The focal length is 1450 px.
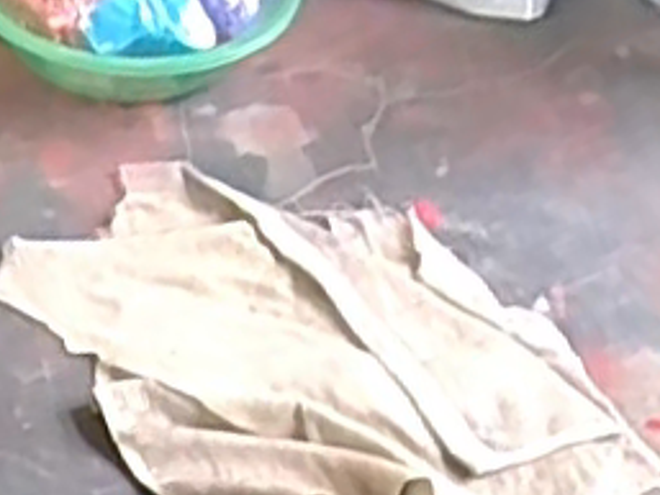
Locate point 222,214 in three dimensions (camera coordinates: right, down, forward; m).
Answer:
(-0.071, -0.022, 0.962)

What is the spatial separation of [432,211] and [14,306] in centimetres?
30.0

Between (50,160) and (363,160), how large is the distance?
220 millimetres

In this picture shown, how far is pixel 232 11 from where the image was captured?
98.6cm

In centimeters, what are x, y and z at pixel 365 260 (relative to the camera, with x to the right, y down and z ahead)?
(2.2, 0.9, 95.3)

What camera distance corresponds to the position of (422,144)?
106.2 centimetres

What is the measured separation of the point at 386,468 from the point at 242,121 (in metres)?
0.319

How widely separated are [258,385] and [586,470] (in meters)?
0.195

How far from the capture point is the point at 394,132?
1.067 meters

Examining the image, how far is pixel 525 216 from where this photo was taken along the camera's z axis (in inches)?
40.19

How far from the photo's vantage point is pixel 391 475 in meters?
0.824

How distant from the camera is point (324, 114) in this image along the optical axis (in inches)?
41.95

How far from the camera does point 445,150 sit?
3.488 ft

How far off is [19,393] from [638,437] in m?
0.367

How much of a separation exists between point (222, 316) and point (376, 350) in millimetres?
96

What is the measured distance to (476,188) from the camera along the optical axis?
1036 millimetres

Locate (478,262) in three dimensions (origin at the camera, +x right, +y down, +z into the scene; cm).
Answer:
(9.6, 1.1, 98.3)

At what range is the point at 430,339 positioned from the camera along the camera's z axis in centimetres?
91.0
